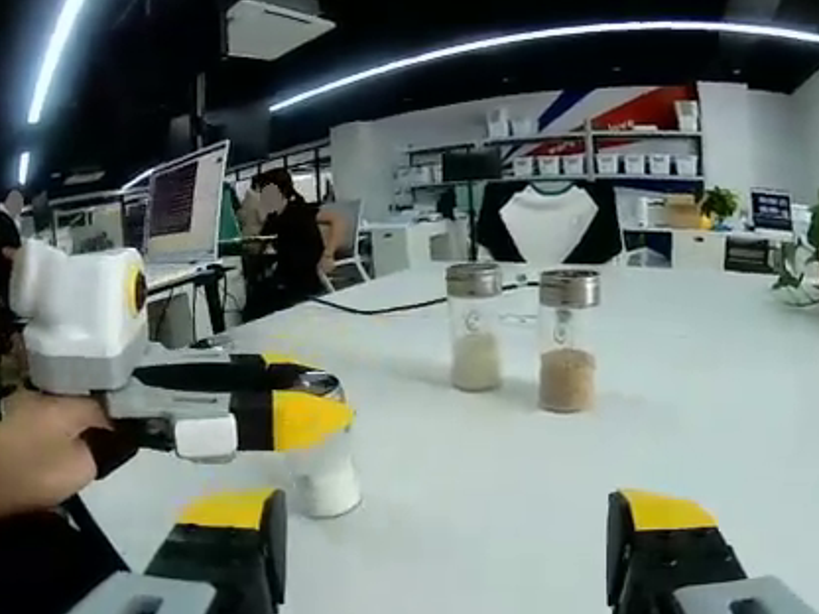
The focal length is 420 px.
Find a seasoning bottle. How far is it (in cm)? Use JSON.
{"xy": [566, 290], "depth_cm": 33.0}
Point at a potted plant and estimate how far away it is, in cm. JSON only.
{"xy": [719, 203], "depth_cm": 247.2}
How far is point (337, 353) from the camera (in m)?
0.55
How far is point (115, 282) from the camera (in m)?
0.15
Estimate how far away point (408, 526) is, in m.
0.23
